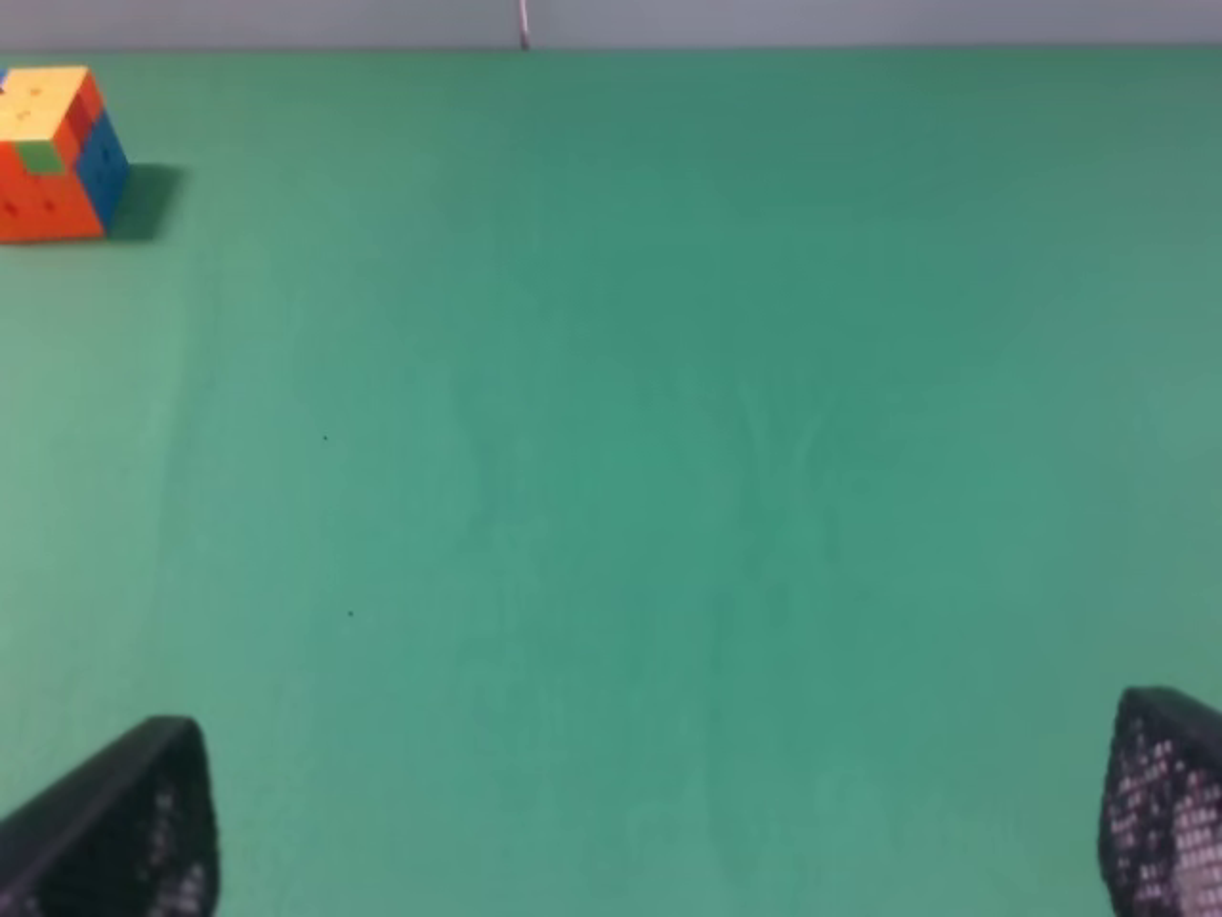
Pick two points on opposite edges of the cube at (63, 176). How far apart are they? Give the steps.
Physical span ≈ 7.7 cm
Endpoints: (63, 67), (63, 237)
Span in the image = 237 - 67 = 170 px
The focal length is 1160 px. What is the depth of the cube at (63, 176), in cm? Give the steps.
Depth = focal length * physical span / span in the image = 1160 * 7.7 / 170 = 52.5 cm
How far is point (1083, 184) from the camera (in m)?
0.590
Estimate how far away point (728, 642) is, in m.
0.415
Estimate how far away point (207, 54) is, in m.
0.671
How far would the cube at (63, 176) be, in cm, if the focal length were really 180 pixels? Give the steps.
Depth = focal length * physical span / span in the image = 180 * 7.7 / 170 = 8.2 cm
